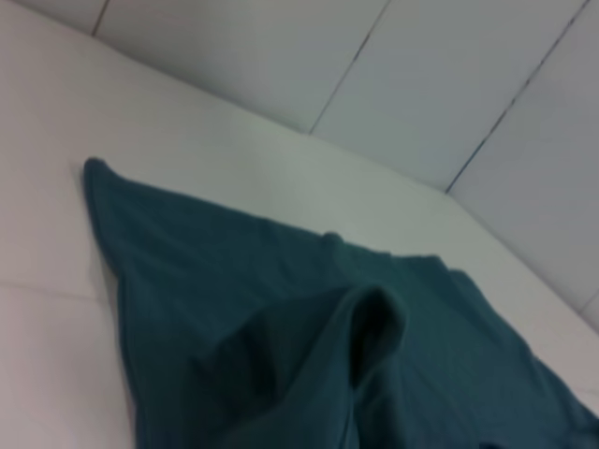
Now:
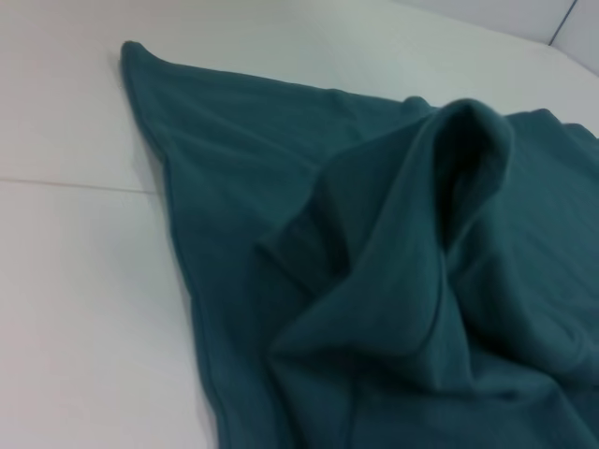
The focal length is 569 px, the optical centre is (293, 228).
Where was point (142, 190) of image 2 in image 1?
[96, 298]
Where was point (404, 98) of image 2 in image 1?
[324, 232]
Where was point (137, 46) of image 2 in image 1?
[101, 163]
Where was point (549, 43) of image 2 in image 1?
[446, 191]
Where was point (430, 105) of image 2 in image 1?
[345, 240]
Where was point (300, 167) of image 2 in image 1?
[234, 290]
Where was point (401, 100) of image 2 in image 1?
[321, 234]
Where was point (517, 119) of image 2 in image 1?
[413, 262]
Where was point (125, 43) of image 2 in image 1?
[90, 159]
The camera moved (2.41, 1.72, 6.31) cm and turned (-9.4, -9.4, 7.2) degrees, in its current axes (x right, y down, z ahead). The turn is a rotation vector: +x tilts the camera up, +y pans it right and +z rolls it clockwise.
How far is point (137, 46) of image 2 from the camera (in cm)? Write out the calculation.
Same point in image 1: (101, 163)
Lens distortion: small
Without the rotation = (101, 163) rotated by (9.4, 9.4, -7.2) degrees = (184, 90)
Shift in x = 184 − 137 = 47 px
Pixels from centre = 184 − 293 = -109 px
Depth = (focal length × move right − pixels from centre × move ahead) / shift = (569 × 2.41 − (-109) × 6.31) / 47 = (1371.29 − (-687.79)) / 47 = 2059.08 / 47 = 43.8 cm
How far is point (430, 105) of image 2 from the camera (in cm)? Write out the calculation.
Same point in image 1: (345, 240)
Lens distortion: small
Without the rotation = (345, 240) rotated by (9.4, 9.4, -7.2) degrees = (438, 132)
Shift in y = 132 − 105 = 27 px
Pixels from centre = 132 − 228 = -96 px
Depth = (focal length × move down − pixels from centre × move ahead) / shift = (569 × 1.72 − (-96) × 6.31) / 27 = (978.68 − (-605.76)) / 27 = 1584.44 / 27 = 58.7 cm
